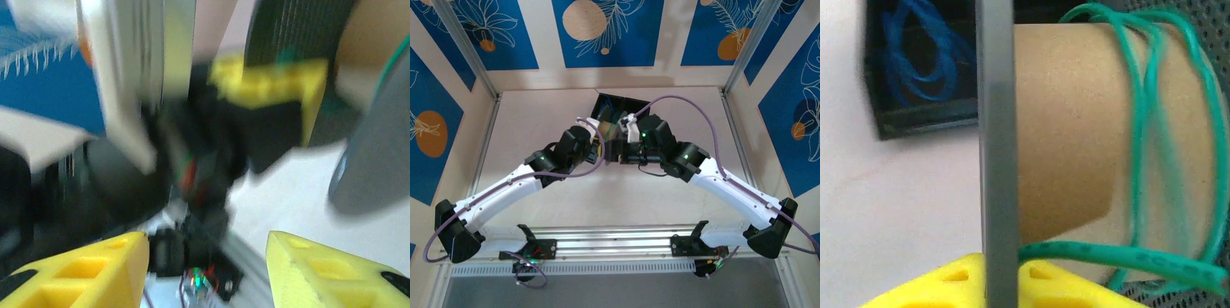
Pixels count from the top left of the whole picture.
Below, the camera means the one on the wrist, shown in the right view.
### How far off is point column 822, row 251 from whoever took this picture (centimeters)? Round it.
Its depth is about 34 centimetres.

### how far away is point column 1062, row 302 from the camera in this shot
Use centimeters. Round it.
Estimated at 7 centimetres.

### I need to know: is point column 1026, row 201 over 6 centimetres from the camera? Yes or no?
yes

### Tell me how far into the scene point column 967, row 185 sits, measured from the camera. Use centimeters. Round it.
I'd estimate 37 centimetres.

### What is the distance between the camera and point column 1059, row 182 (centimeters)? Round it.
About 10 centimetres from the camera.

